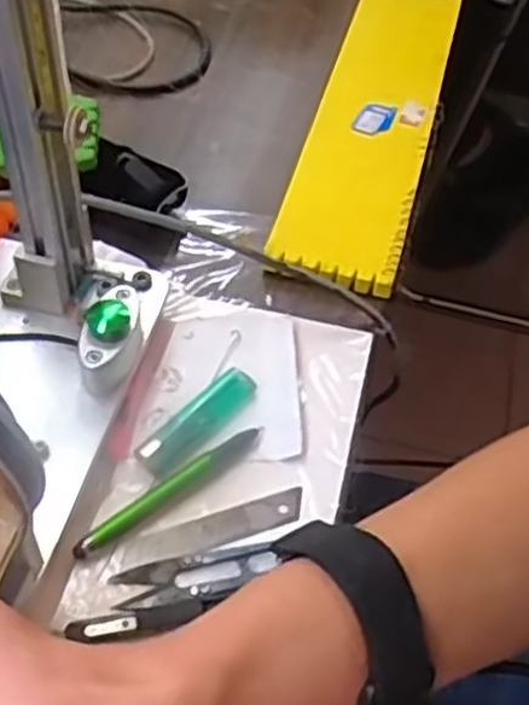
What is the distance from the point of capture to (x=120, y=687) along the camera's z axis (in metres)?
0.226

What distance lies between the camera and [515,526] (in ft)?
0.974

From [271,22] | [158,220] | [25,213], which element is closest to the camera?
[25,213]

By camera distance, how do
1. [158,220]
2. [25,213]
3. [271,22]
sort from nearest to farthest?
[25,213] < [158,220] < [271,22]

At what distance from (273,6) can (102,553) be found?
517 millimetres

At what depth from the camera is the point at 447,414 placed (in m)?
1.248

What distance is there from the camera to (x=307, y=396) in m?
0.478

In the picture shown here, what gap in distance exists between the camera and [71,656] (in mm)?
231

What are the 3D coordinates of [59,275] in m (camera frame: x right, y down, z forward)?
(-0.114, -0.042, 0.457)

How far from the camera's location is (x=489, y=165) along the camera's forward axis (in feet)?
4.388

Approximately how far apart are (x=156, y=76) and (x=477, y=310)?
2.716ft

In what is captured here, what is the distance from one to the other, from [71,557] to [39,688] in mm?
192

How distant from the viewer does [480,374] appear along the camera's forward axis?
1313mm

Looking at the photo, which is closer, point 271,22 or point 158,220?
point 158,220

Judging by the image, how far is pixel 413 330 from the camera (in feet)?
4.333

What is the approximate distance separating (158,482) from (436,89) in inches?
14.56

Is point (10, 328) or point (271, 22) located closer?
point (10, 328)

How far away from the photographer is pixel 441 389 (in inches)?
50.96

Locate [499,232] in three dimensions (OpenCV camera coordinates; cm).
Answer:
(35.0, -18.1, 133.1)

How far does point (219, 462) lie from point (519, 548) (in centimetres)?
18.5

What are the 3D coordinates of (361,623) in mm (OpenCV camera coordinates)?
(30, 85, 270)

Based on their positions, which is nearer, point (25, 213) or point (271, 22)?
point (25, 213)

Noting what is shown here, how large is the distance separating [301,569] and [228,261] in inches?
11.32
